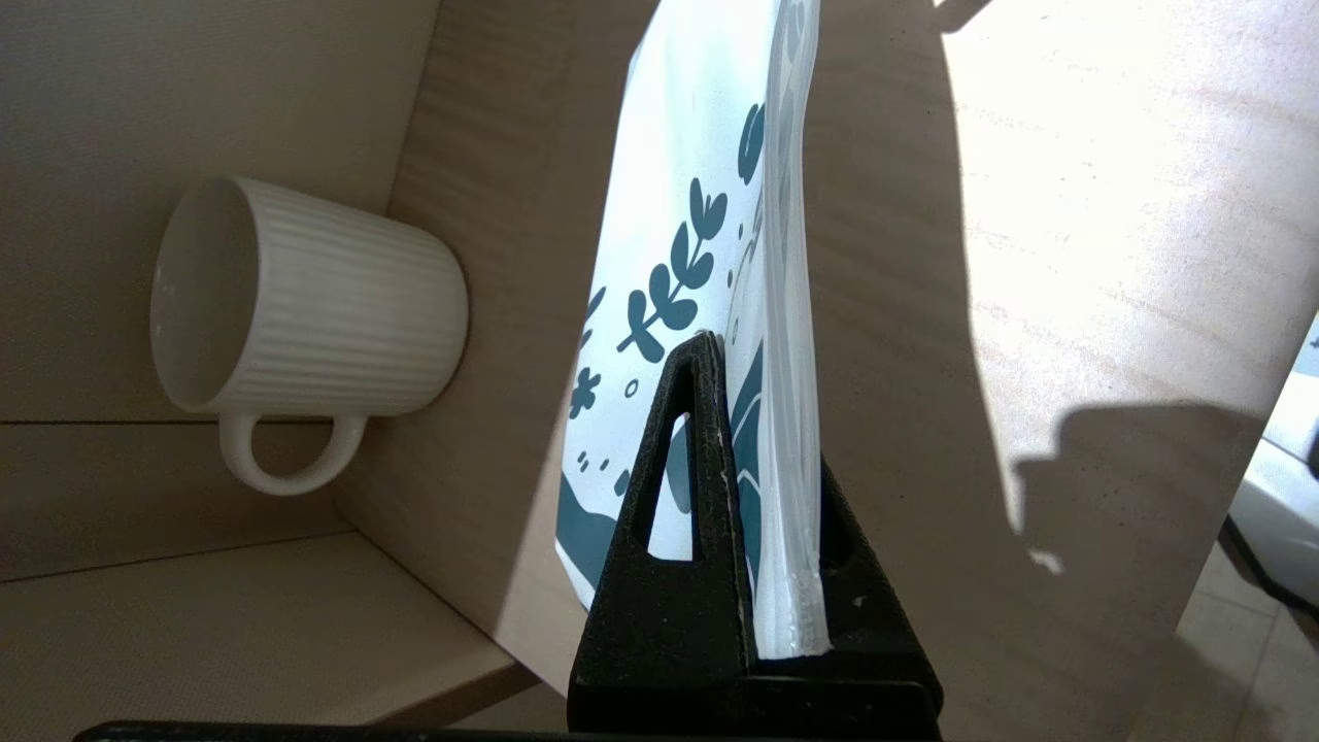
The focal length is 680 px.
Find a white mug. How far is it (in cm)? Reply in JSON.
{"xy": [309, 310], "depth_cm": 25.1}
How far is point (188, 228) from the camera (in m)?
0.269
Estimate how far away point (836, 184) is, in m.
0.213
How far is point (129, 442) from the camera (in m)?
0.288
